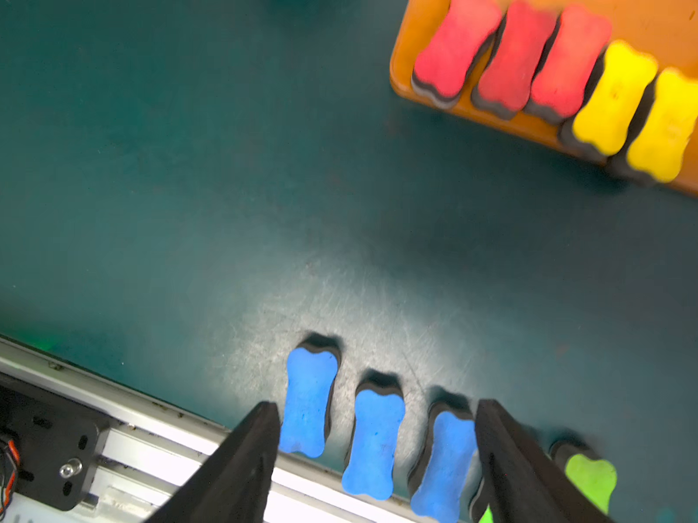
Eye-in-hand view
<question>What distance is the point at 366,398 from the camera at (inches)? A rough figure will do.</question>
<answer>9</answer>
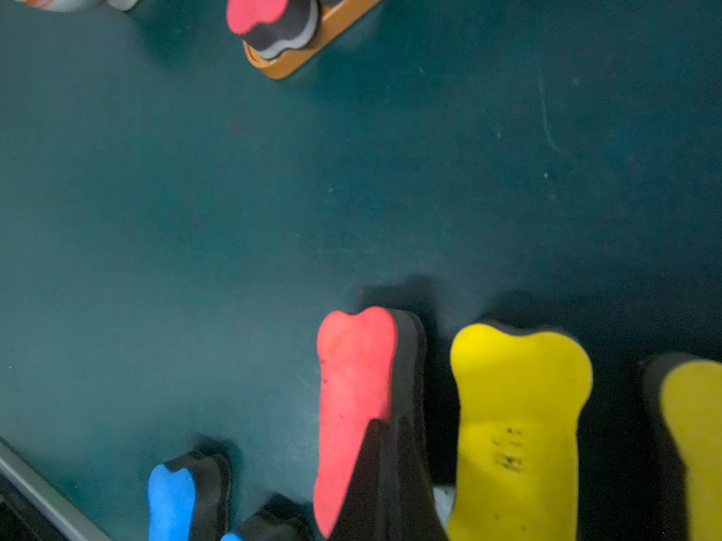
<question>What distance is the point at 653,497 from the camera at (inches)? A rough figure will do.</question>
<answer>3</answer>
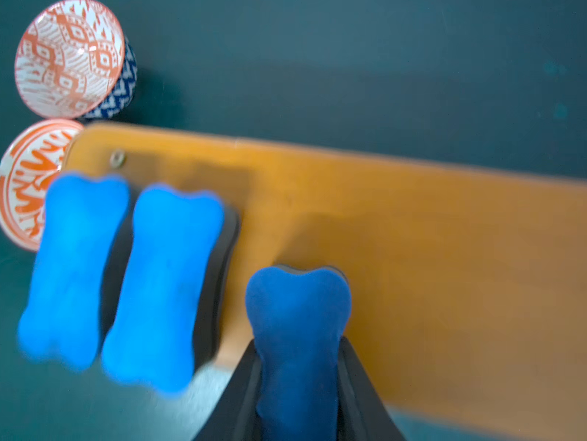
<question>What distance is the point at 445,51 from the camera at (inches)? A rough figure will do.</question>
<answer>11</answer>
